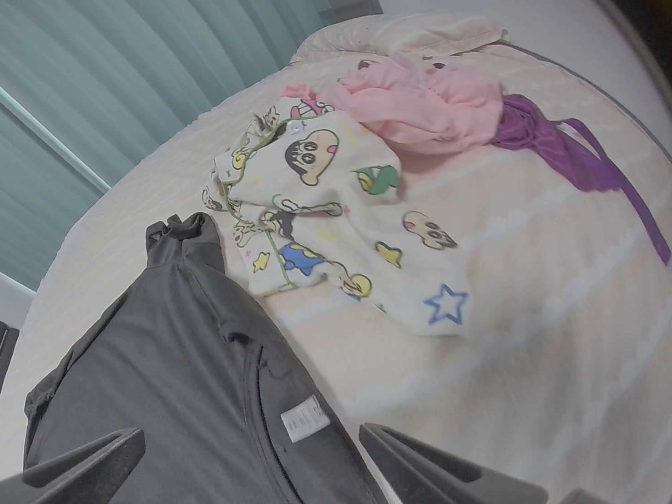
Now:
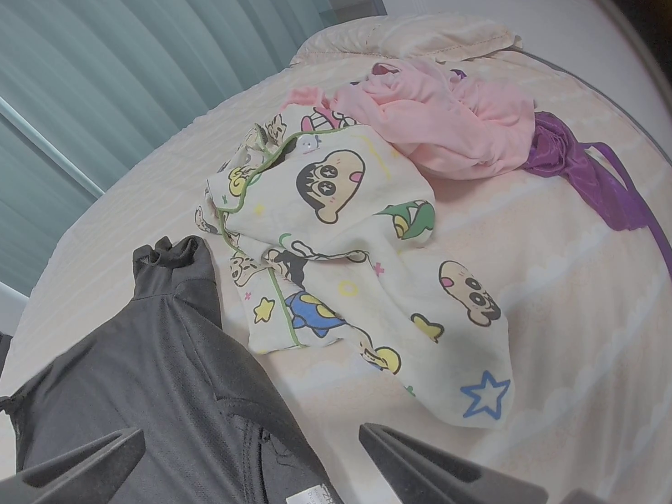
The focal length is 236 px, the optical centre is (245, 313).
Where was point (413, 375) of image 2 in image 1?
[383, 296]
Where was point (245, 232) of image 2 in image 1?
[245, 199]
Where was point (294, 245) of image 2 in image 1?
[283, 202]
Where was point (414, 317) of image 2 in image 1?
[378, 246]
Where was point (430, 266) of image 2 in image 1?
[395, 215]
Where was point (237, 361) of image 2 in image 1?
[238, 295]
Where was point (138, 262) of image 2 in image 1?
[150, 238]
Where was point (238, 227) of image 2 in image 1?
[239, 195]
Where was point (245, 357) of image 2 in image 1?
[246, 299]
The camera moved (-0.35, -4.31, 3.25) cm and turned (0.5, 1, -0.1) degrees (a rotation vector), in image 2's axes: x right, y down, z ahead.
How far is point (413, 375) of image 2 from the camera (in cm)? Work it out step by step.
In image 1: (383, 296)
Lens distortion: too large to triangulate
Depth ≈ 10.9 cm
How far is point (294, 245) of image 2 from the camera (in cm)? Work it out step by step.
In image 1: (283, 202)
Lens distortion: too large to triangulate
Depth ≈ 14.7 cm
